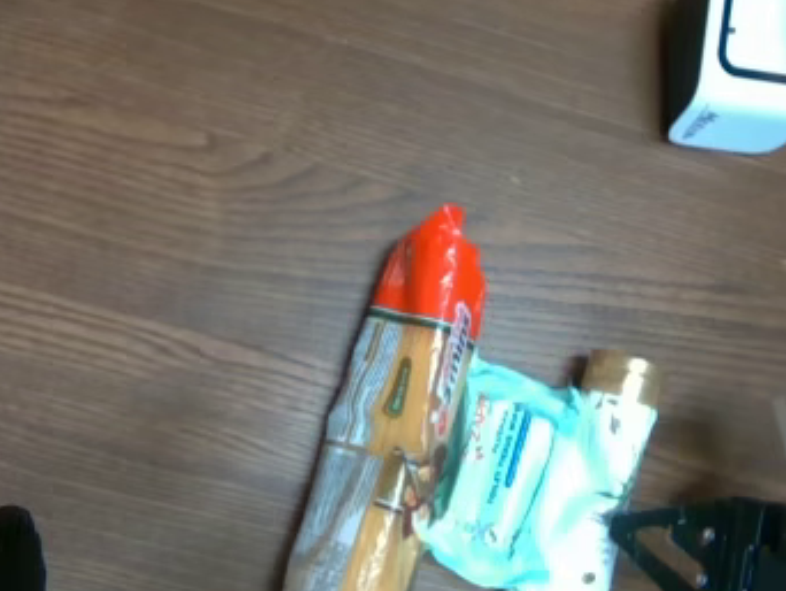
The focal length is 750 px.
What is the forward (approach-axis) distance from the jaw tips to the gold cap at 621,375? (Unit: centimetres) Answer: 31.0 centimetres
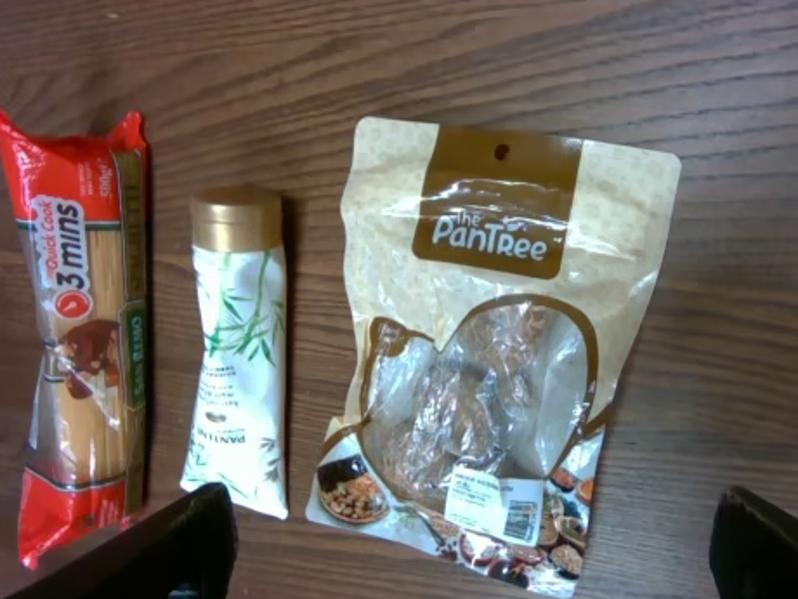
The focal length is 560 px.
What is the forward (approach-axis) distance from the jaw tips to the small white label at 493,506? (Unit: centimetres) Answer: 14.6 centimetres
